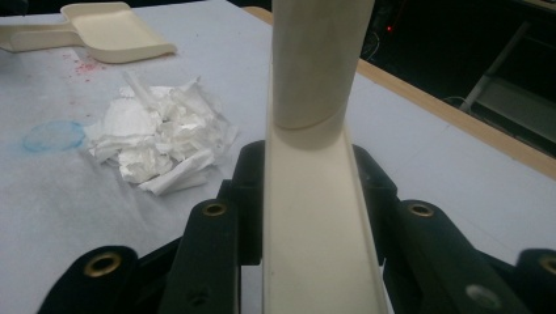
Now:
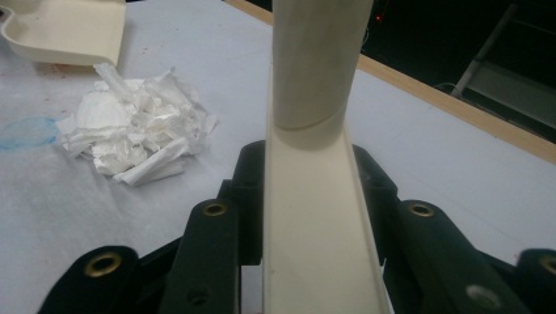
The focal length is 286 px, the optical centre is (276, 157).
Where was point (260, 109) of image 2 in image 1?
hidden
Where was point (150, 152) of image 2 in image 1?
[175, 162]
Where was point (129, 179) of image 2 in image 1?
[156, 189]
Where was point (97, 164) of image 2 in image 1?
[124, 172]
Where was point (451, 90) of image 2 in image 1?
[460, 104]
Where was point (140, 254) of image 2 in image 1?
hidden
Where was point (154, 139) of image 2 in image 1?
[179, 149]
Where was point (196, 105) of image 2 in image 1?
[218, 115]
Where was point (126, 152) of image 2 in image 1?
[152, 161]
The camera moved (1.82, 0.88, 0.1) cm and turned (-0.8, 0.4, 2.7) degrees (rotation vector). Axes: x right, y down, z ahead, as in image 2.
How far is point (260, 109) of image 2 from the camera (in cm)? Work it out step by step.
In image 1: hidden, so can't triangulate
Depth by eye ~ 31.9 cm
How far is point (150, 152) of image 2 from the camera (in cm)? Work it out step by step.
In image 1: (175, 162)
Lens distortion: small
Without the rotation = (175, 162) rotated by (0.8, -0.4, -2.7) degrees = (173, 163)
Parallax in x = 173 - 150 = 23 px
Pixels from centre = 173 - 276 = -103 px
Depth = (focal length * move right - pixels from centre * move ahead) / parallax = (286 * 1.82 - (-103) * 0.1) / 23 = (520.52 - (-10.3)) / 23 = 530.82 / 23 = 23.1 cm
